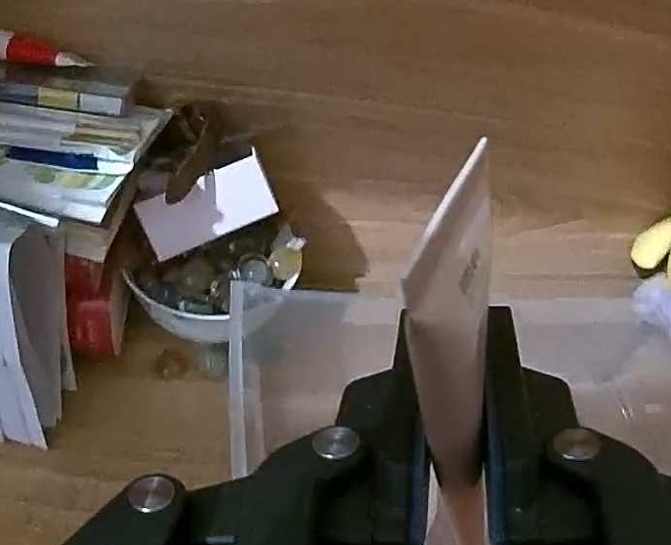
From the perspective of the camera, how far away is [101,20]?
1.007 ft

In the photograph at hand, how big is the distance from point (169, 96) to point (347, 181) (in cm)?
12.8

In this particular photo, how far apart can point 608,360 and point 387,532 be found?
34.8cm

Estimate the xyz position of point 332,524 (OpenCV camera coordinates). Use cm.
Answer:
(-0.2, 3.3, 7.4)

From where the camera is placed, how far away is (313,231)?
1.354 feet

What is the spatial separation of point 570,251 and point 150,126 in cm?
33.1

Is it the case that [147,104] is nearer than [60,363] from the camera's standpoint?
No

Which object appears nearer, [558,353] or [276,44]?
[276,44]

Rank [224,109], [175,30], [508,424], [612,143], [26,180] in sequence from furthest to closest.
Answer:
[612,143] → [224,109] → [175,30] → [26,180] → [508,424]

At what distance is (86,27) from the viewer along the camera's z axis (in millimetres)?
309

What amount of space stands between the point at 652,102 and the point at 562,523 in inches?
15.43

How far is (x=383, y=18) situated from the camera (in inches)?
12.75

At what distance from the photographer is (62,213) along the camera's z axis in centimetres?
22.8

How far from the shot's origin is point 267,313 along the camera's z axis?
0.304m

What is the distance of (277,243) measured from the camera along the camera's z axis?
352mm

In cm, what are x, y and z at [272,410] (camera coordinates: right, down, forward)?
(-3.6, 7.5, 32.2)

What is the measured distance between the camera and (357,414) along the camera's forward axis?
0.094m
